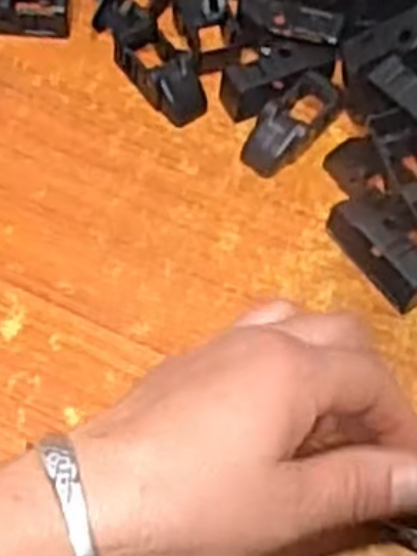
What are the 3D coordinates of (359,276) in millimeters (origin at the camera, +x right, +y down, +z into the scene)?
(63, 0, 417)

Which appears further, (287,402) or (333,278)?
(333,278)

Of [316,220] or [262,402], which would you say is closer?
[262,402]

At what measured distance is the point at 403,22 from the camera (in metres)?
0.425

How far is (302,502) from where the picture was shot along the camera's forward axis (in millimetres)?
303

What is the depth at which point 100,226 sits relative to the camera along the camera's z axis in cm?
42.0

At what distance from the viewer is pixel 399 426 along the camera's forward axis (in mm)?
347

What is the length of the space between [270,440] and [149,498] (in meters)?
0.042

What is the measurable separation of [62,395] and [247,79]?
16.2 centimetres

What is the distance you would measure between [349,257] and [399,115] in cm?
6.7

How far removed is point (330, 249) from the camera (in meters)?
0.423

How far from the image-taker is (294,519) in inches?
11.82

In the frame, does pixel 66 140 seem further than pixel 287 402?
Yes

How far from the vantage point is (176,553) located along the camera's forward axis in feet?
0.945

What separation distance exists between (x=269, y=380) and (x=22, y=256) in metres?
0.148

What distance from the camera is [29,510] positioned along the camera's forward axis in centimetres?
27.8

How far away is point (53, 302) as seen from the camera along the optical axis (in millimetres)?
400

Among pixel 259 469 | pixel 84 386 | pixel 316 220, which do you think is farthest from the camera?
pixel 316 220

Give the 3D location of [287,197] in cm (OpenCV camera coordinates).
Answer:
(3.4, -3.4, 43.3)

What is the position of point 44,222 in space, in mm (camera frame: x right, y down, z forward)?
(-70, -24, 419)

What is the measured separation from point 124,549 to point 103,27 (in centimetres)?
27.3

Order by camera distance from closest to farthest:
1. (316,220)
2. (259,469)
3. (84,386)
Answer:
(259,469)
(84,386)
(316,220)
